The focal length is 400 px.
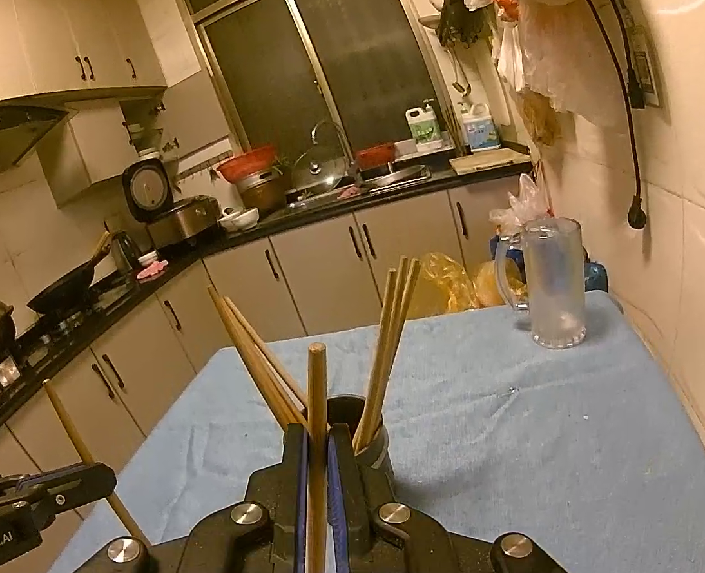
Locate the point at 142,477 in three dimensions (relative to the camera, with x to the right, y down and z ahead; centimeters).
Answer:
(-27.3, 24.6, 42.1)

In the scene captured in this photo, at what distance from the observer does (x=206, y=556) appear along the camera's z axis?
0.057 m

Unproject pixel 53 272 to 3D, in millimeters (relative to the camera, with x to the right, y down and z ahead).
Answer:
(-1282, -100, 1358)

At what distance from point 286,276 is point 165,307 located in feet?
1.679

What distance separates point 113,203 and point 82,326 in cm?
98.0

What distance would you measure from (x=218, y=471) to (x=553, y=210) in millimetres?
1188

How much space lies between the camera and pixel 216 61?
185.3 cm

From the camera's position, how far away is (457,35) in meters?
1.507

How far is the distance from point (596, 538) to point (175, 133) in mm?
2347

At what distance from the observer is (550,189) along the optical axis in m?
1.124

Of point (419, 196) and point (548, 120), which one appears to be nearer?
point (548, 120)

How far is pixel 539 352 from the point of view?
0.453 metres

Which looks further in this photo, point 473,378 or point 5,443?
point 5,443

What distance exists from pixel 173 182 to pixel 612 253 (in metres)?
2.144

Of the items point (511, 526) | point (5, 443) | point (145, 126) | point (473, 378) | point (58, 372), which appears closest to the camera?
point (511, 526)

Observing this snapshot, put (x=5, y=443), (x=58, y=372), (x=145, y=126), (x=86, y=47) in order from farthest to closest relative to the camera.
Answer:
(x=145, y=126)
(x=86, y=47)
(x=58, y=372)
(x=5, y=443)

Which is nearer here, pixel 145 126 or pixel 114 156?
pixel 114 156

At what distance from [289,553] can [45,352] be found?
1.236m

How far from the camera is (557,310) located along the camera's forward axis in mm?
442

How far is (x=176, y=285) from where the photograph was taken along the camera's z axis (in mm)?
1466

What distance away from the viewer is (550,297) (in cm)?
43.9

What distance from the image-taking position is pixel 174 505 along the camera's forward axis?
1.195 feet

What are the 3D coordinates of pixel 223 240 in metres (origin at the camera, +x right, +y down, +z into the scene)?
(-0.539, -0.201, 1.613)
